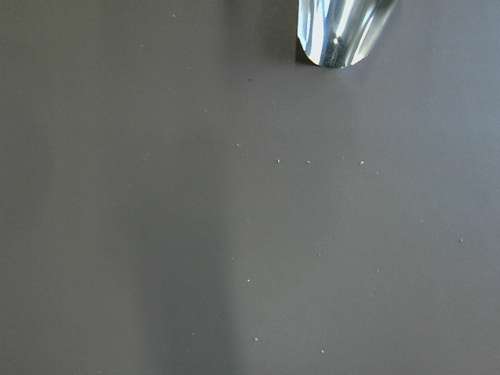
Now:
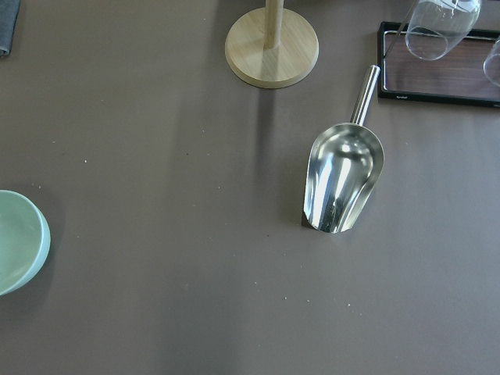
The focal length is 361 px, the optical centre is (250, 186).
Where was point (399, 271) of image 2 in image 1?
[429, 113]
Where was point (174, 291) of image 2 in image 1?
[132, 163]
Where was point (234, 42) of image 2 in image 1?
out of view
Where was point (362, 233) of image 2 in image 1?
[380, 65]
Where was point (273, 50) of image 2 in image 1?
out of view
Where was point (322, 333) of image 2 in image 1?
[327, 200]
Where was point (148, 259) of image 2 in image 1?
[92, 126]
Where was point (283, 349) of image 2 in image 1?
[279, 222]
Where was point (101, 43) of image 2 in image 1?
out of view
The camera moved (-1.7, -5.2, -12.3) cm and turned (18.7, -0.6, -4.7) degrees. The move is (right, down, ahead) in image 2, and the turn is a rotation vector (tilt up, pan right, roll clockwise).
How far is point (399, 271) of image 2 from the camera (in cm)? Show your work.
Same point in image 1: (429, 113)
Lens distortion: small
With the camera's turn undone = (429, 113) rotated by (-18.7, 0.6, 4.7) degrees = (433, 247)
Disparity in x = 433 - 399 = 34 px
Pixels from centre = 433 - 250 = 183 px
Depth = (focal length · move right - pixels from centre · move ahead) / disparity = (361 · (-1.7) - 183 · (-12.3)) / 34 = (-613.7 - (-2250.9)) / 34 = 1637.2 / 34 = 48.2 cm
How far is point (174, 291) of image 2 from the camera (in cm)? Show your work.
Same point in image 1: (132, 163)
Lens distortion: small
With the camera's turn undone = (132, 163) rotated by (-18.7, 0.6, 4.7) degrees = (130, 273)
Disparity in x = 130 - 174 = -44 px
Pixels from centre = 130 - 250 = -120 px
Depth = (focal length · move right - pixels from centre · move ahead) / disparity = (361 · (-1.7) - (-120) · (-12.3)) / (-44) = (-613.7 - 1476) / (-44) = -2089.7 / (-44) = 47.5 cm
